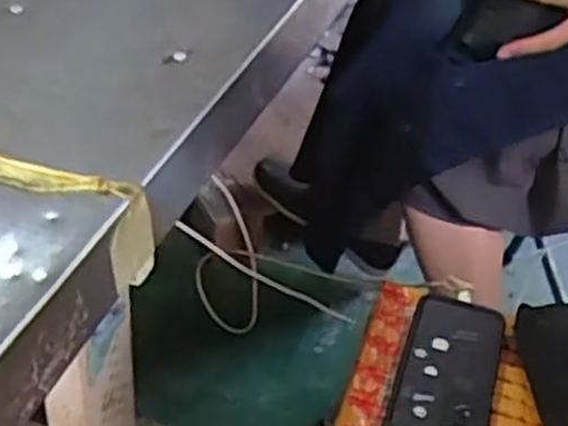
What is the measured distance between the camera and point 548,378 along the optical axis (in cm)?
71.6

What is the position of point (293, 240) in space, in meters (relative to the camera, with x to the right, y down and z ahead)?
(0.018, 0.051, 1.524)

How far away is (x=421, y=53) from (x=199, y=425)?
1.979 feet

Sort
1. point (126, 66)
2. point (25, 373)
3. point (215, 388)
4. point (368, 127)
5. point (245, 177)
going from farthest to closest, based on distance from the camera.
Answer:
1. point (245, 177)
2. point (215, 388)
3. point (368, 127)
4. point (126, 66)
5. point (25, 373)

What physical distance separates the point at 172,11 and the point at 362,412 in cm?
35.3

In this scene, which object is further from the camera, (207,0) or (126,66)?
(207,0)

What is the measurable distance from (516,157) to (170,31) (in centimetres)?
45.6

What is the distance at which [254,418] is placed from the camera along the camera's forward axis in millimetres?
1229

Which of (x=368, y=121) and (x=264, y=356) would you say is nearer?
(x=368, y=121)

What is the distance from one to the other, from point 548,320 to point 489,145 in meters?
0.247

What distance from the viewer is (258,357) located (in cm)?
130.9

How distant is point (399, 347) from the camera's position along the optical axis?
0.719m

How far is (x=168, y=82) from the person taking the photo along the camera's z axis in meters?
0.567

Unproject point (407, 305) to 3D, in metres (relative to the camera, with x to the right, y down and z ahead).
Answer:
(0.112, 0.084, 0.761)

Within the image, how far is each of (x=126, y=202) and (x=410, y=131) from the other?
53.9 cm

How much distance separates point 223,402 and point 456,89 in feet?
1.903

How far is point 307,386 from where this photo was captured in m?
1.280

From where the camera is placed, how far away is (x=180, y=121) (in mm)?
533

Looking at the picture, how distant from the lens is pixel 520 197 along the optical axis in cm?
97.9

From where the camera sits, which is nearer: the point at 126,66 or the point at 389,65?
the point at 126,66

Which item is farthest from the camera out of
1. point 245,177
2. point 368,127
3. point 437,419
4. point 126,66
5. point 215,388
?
point 245,177

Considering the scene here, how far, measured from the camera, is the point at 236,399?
1245 millimetres

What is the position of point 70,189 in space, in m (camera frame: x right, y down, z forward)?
(-0.117, -0.013, 0.467)
